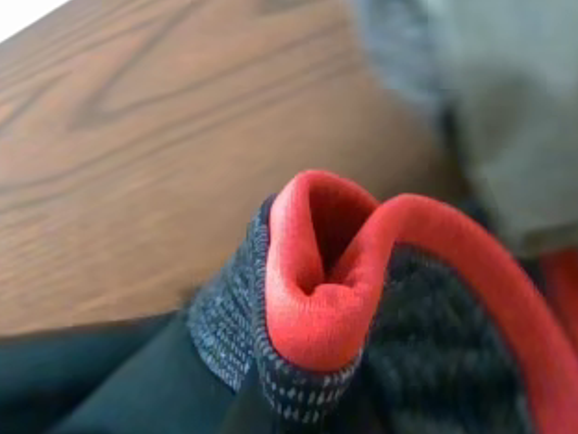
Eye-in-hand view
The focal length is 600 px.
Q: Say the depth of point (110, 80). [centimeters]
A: ~37.2 centimeters
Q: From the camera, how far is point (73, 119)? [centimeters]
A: ~37.7 centimeters
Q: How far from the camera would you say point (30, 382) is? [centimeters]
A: ~32.4 centimeters
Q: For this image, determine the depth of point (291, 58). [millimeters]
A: ~311 millimeters
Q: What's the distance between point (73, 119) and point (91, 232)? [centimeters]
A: ~8.3 centimeters
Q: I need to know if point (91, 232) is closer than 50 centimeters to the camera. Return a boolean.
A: true
